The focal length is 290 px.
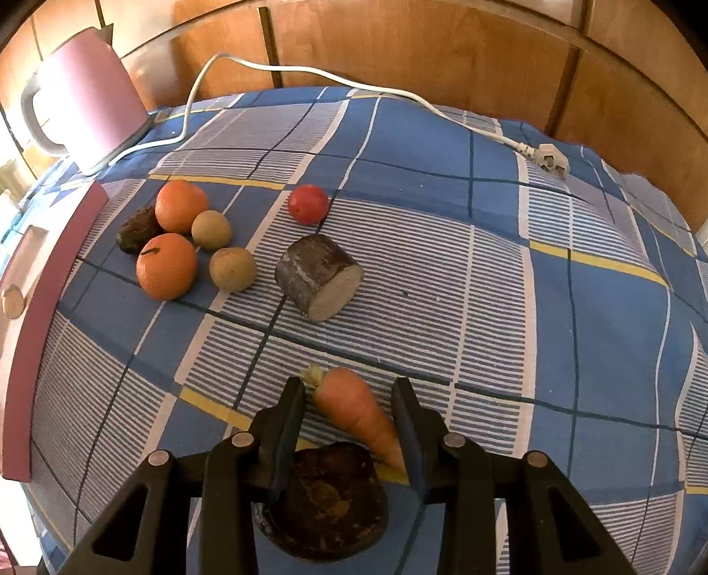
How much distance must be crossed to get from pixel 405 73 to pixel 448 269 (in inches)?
11.25

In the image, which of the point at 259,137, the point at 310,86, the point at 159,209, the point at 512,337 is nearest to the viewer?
the point at 512,337

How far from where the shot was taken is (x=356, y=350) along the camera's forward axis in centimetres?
13.1

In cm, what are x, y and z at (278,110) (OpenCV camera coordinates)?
(-8.4, -20.5, 27.5)

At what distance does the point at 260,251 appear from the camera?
0.543 ft

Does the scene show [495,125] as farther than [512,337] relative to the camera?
Yes

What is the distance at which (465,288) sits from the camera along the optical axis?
0.486ft

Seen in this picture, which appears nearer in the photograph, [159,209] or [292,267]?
[292,267]

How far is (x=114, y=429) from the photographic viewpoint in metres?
0.100

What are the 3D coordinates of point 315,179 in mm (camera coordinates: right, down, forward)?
(-28, -80, 200)

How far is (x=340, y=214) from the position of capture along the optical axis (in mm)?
179

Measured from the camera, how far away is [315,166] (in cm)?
20.9

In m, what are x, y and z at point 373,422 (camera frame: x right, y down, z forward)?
(0.008, 0.051, 0.100)

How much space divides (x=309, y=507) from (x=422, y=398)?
0.221ft

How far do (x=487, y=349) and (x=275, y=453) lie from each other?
0.108 metres

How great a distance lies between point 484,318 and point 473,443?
8.4 cm

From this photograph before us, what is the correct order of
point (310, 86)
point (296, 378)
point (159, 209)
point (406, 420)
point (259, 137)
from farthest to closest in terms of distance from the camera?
point (310, 86)
point (259, 137)
point (159, 209)
point (296, 378)
point (406, 420)

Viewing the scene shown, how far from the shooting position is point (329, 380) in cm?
10.7

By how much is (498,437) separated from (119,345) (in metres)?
0.213

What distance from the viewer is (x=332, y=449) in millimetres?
90

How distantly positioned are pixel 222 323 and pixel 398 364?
0.092m

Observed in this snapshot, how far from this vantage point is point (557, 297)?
143 mm

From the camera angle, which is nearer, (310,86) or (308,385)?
(308,385)
